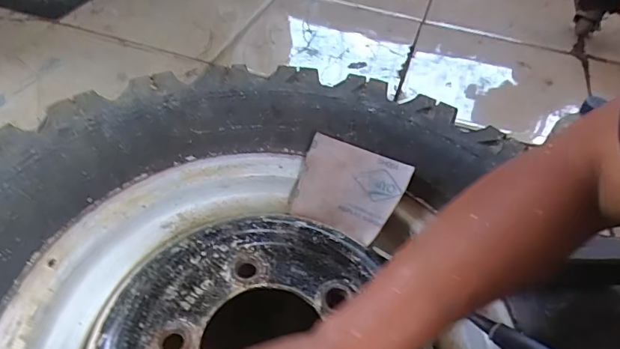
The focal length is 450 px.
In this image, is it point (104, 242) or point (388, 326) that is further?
point (104, 242)

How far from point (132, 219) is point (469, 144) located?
0.389 m

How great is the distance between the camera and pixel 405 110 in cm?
57.0

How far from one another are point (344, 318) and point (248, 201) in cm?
24.5

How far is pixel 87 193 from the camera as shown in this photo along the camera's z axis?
469 millimetres

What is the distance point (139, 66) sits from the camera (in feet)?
3.242

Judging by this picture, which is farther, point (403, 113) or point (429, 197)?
point (403, 113)

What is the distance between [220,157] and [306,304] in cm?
20.1

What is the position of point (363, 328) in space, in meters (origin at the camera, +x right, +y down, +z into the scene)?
(0.038, 0.109, 0.322)

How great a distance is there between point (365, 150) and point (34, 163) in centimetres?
35.1

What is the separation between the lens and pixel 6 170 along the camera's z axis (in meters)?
0.456

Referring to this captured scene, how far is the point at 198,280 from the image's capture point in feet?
1.479

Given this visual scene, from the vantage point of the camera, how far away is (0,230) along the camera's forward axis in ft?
1.376

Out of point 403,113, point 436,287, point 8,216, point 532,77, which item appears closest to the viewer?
point 436,287

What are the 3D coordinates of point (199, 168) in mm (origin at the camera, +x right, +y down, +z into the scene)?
(-128, -7, 525)

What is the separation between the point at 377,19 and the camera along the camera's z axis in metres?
1.281

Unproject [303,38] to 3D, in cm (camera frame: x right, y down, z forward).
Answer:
(-1.6, -33.6, 112.0)

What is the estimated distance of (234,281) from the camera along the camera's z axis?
45.0cm

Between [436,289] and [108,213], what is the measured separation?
340mm

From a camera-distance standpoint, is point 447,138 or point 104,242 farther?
point 447,138

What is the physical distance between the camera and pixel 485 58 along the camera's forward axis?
4.006 feet

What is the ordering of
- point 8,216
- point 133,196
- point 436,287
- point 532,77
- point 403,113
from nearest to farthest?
point 436,287 < point 8,216 < point 133,196 < point 403,113 < point 532,77

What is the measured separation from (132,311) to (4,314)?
104 millimetres
